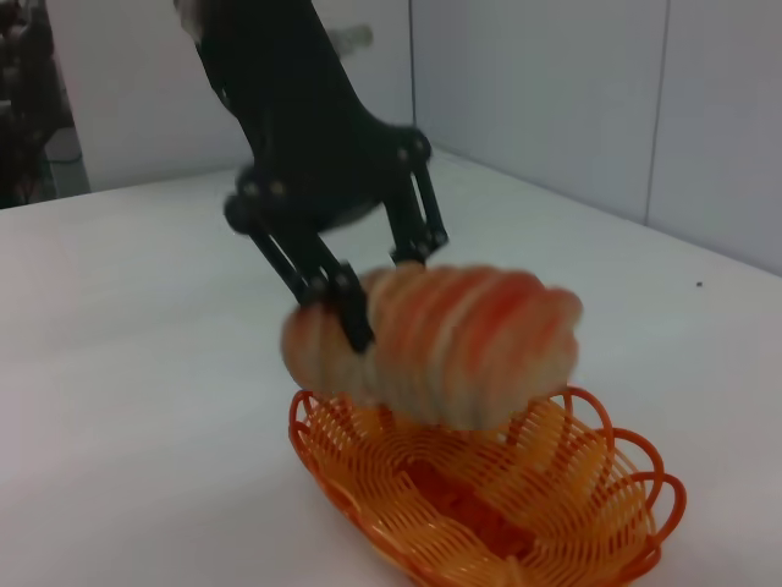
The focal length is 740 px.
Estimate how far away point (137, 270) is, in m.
0.617
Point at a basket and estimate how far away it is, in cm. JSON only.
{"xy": [535, 502], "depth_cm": 31.2}
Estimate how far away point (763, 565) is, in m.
0.291
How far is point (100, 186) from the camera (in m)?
0.872
